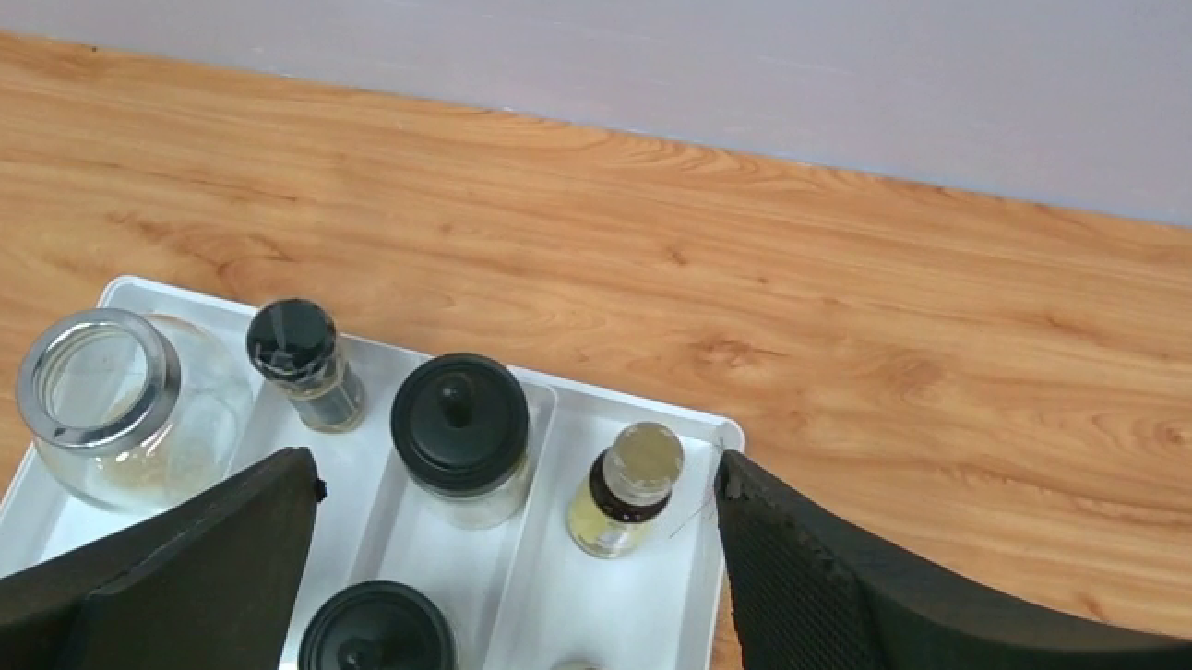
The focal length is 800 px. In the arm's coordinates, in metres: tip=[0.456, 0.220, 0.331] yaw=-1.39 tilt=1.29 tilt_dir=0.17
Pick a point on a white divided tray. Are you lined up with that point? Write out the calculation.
White divided tray: at (543, 604)
Where the gripper would land if lowered straight down: (520, 633)
Gap right in the image ≈ 0.012 m
Gap up in the image ≈ 0.015 m
Image right, in the arm's axes = (cos(yaw), sin(yaw)) = (cos(-1.39), sin(-1.39)) = (0.180, -0.984)
Image up, in the arm's axes = (-sin(yaw), cos(yaw)) = (0.984, 0.180)
Move = gap right × image right + gap up × image up = 0.012 × (0.180, -0.984) + 0.015 × (0.984, 0.180) = (0.017, -0.009) m
Goal = tip + move = (0.456, 0.220) + (0.017, -0.009) = (0.473, 0.211) m
Length of the move = √(0.017² + (-0.009)²) = 0.019 m
Lined up (within 0.02 m)? 0.019 < 0.02, so yes
